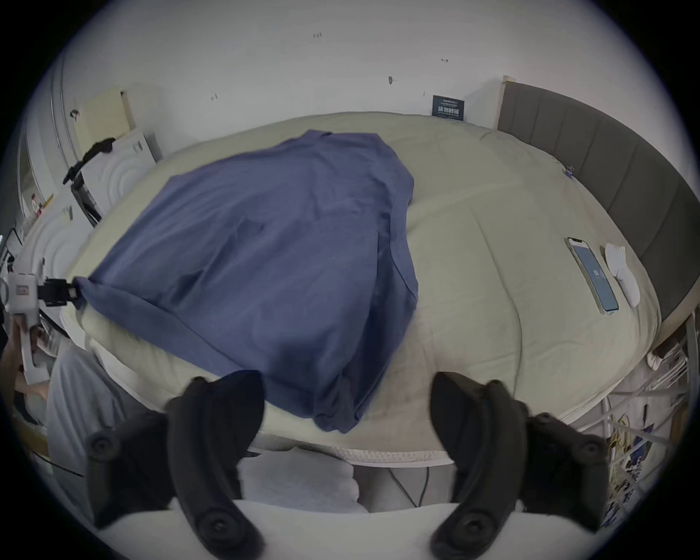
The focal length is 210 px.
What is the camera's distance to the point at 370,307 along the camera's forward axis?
0.577 feet

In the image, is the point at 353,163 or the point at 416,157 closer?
the point at 353,163

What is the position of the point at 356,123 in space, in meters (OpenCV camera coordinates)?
(0.022, -0.520, 0.561)

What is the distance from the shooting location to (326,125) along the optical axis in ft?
1.892

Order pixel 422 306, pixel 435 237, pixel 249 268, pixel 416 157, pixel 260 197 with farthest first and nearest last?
pixel 416 157 > pixel 260 197 > pixel 249 268 > pixel 435 237 > pixel 422 306

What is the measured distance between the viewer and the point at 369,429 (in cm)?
12.3

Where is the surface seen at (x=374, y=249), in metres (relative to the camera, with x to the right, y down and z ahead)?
(0.026, -0.033, 0.217)

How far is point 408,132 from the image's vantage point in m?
0.471

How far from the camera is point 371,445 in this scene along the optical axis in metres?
0.118

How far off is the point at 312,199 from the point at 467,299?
224 millimetres

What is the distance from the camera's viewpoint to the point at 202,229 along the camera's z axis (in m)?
0.245

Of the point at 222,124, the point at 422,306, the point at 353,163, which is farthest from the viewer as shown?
the point at 222,124

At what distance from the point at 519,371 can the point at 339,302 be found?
17.4 cm

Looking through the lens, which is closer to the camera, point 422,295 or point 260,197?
point 422,295

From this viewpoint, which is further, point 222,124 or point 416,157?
point 222,124

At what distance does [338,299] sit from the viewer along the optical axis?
182 mm

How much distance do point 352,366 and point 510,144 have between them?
840 mm

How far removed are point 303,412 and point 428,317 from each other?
12.3cm

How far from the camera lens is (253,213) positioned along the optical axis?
0.257 metres

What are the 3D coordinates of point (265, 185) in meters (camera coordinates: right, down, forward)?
(-0.134, -0.151, 0.292)

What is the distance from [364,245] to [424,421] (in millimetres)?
176

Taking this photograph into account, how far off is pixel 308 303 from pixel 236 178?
0.980ft

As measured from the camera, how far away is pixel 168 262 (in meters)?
0.217
